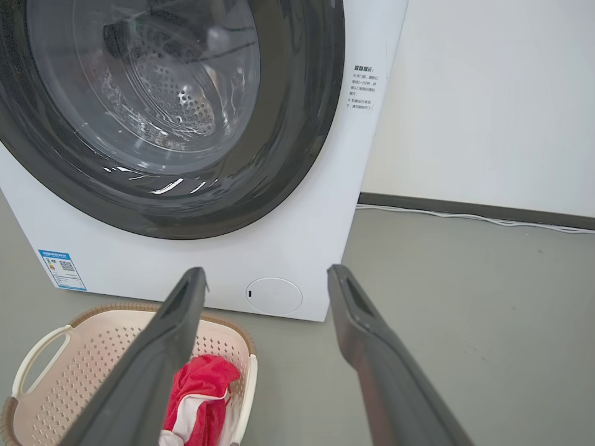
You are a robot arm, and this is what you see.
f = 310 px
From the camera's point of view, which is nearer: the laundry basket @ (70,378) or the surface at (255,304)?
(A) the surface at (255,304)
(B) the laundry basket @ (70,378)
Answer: (B) the laundry basket @ (70,378)
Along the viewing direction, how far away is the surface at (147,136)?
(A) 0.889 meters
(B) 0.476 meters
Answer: (B) 0.476 meters
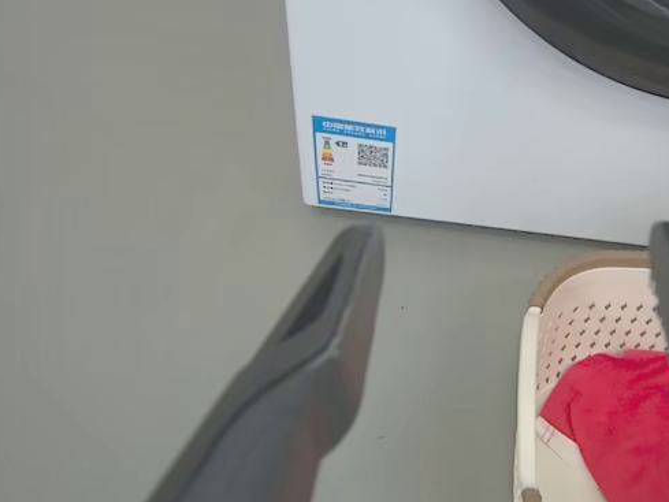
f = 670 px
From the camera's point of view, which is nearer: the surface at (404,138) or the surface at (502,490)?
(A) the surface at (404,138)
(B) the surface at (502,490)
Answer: (B) the surface at (502,490)
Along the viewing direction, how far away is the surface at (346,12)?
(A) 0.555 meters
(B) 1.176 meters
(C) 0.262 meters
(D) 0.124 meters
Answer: (A) 0.555 meters
